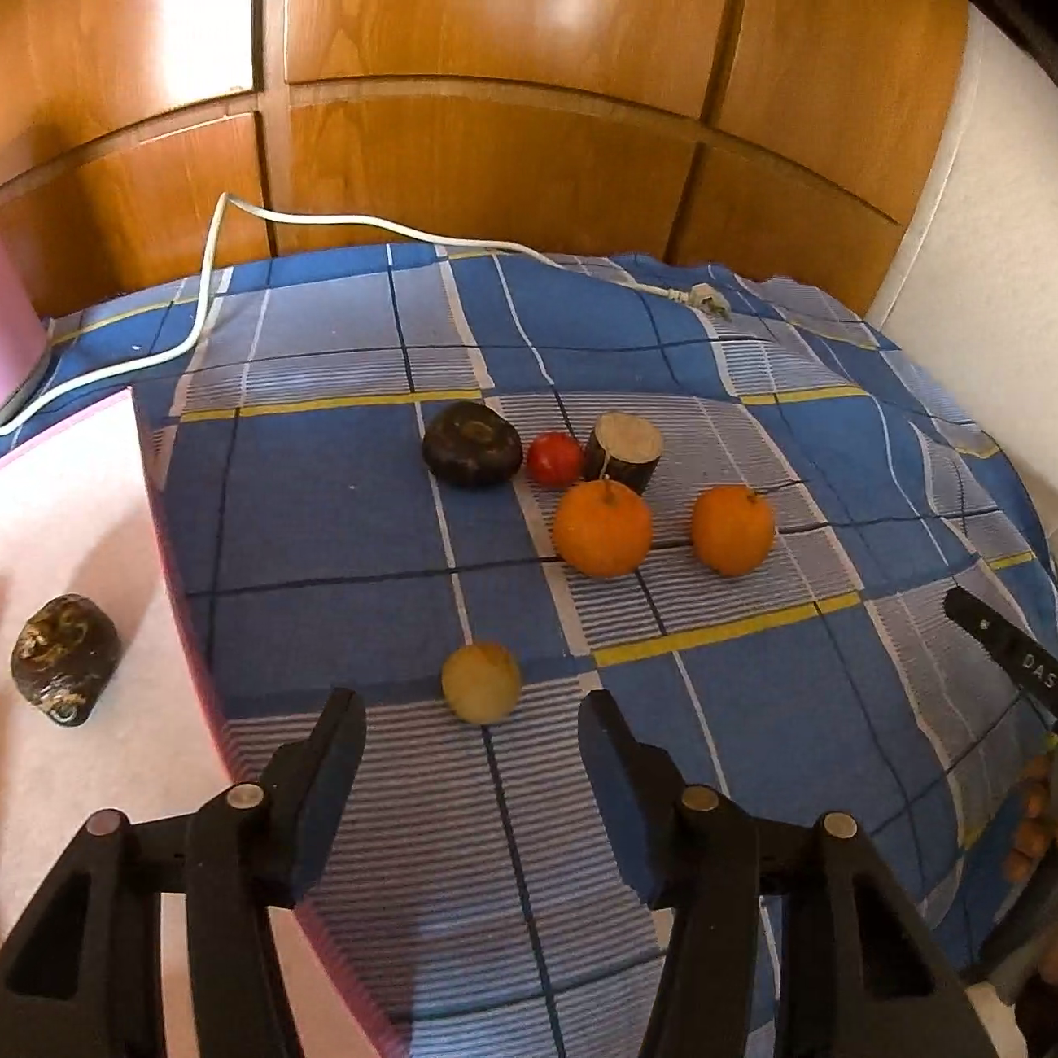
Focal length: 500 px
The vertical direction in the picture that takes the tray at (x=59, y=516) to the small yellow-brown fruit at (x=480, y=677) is down.
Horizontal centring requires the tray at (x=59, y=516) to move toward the right.
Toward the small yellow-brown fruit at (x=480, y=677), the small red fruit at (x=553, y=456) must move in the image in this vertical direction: down.
